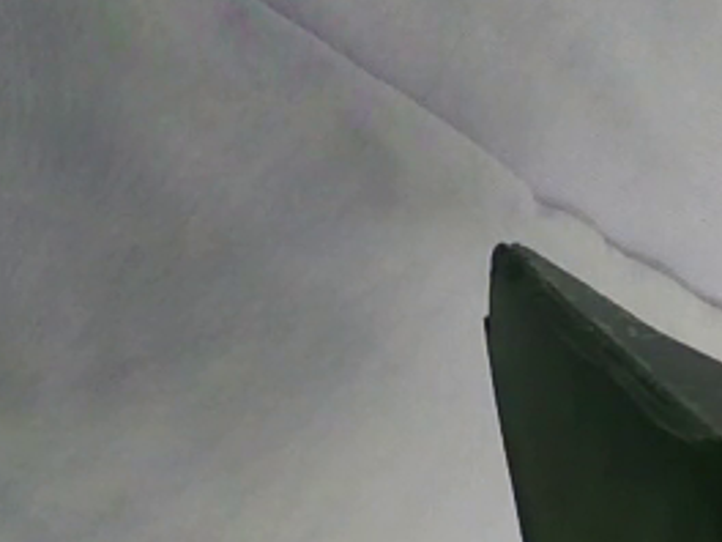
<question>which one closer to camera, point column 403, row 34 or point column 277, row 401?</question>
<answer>Should be point column 403, row 34.</answer>
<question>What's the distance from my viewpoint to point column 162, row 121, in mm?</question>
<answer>The depth is 169 millimeters.</answer>
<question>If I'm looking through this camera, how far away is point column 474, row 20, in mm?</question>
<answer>The camera is 184 millimeters from point column 474, row 20.</answer>
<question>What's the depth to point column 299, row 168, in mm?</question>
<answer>It's about 186 millimeters away.</answer>
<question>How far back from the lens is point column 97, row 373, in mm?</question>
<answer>It's roughly 192 millimeters from the lens.</answer>
